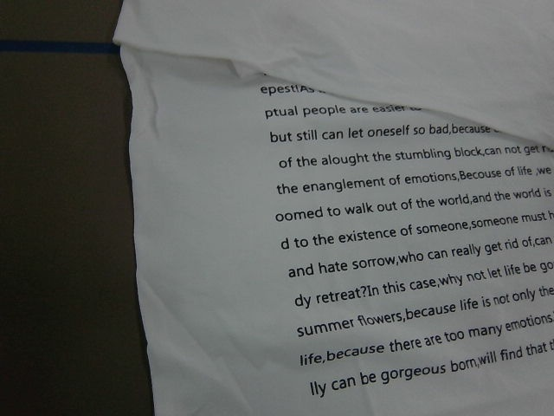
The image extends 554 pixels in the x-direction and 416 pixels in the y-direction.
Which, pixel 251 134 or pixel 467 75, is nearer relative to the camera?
pixel 251 134

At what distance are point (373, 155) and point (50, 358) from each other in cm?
28.8

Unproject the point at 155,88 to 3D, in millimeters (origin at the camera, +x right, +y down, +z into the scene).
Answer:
(-97, -97, 321)

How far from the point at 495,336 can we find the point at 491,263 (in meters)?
0.061

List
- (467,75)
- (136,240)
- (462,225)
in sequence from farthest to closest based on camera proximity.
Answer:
(467,75), (462,225), (136,240)

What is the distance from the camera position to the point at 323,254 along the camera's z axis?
0.320 m

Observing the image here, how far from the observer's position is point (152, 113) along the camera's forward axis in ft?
1.035

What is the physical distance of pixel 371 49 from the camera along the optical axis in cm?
37.5

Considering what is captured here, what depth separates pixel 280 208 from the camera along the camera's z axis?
0.321 metres

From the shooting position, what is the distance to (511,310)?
344 millimetres

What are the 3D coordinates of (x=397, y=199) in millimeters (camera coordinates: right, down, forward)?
(103, -9, 346)

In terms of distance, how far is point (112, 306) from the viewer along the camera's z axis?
28.0 centimetres

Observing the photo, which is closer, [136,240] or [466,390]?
[136,240]

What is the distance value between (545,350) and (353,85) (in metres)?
0.283

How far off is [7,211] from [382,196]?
0.935ft

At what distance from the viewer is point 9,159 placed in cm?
28.8

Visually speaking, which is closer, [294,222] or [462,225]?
[294,222]

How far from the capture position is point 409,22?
393mm

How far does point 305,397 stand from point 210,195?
0.165m

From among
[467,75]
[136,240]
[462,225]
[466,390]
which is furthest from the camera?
[467,75]

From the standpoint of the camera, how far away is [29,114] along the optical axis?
0.978 ft

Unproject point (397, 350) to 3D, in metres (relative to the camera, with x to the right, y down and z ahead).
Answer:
(0.093, 0.108, 0.310)

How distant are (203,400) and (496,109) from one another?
366mm
